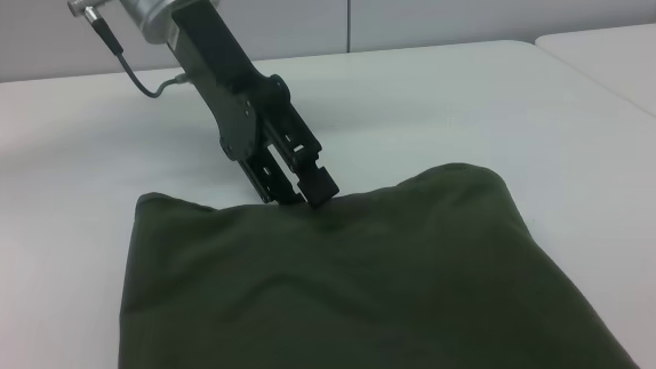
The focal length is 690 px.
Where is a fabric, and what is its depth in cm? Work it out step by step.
Position in the image: (407, 304)
Edge pixels: (124, 297), (583, 297)
Span in pixels = 583 − 124 = 459 px
Real span ≈ 25.5 cm
Distance = focal length × real span / span in pixels = 690 × 25.5 / 459 = 38.3 cm
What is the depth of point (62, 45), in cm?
71.2
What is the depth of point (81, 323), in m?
0.381
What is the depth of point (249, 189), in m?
0.510
